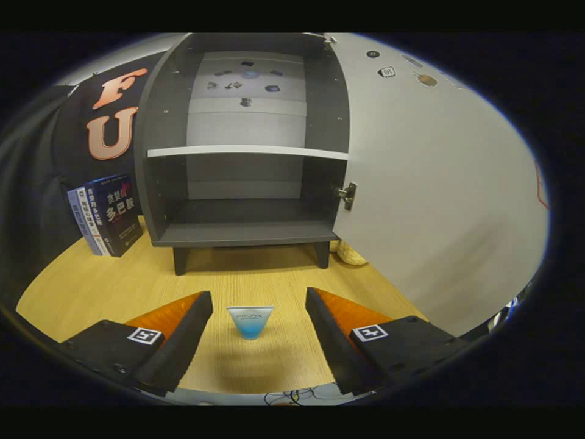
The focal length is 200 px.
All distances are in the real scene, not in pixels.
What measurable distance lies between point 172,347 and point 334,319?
0.083 meters

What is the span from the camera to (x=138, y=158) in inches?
7.83

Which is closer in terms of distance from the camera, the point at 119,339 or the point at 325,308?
the point at 119,339

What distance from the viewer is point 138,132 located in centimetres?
18.5

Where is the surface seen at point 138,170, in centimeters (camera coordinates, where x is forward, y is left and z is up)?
(20.5, 20.5, 8.1)

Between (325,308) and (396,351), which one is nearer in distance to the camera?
(396,351)

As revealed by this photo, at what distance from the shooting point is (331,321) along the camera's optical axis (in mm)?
94

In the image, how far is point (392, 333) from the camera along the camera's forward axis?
0.068 metres

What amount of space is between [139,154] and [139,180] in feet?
0.138

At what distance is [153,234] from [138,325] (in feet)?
0.767

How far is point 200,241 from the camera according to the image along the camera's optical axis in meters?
0.289

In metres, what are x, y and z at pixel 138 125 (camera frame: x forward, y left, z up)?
(0.180, 0.200, 0.154)

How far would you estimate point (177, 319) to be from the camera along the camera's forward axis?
0.283 feet

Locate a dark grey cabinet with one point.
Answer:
[242, 152]

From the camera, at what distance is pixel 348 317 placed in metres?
0.096

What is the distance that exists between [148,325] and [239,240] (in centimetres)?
24.0

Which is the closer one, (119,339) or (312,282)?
(119,339)

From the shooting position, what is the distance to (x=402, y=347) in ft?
0.180
